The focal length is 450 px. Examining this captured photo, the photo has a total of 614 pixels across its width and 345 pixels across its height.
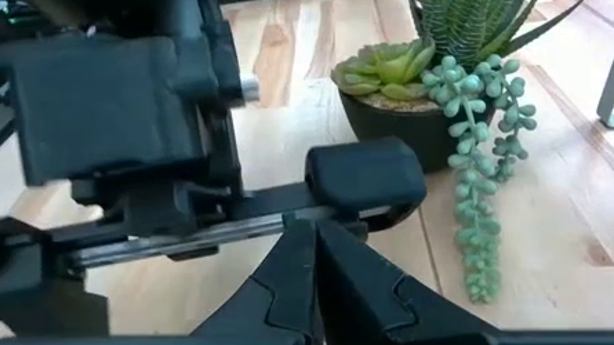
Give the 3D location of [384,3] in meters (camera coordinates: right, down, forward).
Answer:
(0.098, -0.215, 0.576)

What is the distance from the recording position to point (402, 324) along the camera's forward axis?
6.2cm

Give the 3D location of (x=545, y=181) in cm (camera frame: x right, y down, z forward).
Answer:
(14.7, 0.5, 28.6)

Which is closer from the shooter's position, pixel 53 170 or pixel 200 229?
pixel 53 170

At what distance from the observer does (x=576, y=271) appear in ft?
0.76

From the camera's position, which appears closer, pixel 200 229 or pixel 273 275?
pixel 273 275

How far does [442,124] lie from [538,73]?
0.20 m

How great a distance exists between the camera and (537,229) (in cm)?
25.6

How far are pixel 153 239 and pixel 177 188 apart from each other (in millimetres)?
30

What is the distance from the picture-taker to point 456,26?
239mm

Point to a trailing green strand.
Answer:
(478, 158)

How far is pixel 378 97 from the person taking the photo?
235 millimetres

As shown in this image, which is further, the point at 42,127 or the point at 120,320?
the point at 120,320

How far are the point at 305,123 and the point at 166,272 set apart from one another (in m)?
0.17

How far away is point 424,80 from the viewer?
233 millimetres

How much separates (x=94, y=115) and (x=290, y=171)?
0.21 m

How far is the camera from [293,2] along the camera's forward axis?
0.63 metres

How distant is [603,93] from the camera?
31.6 cm
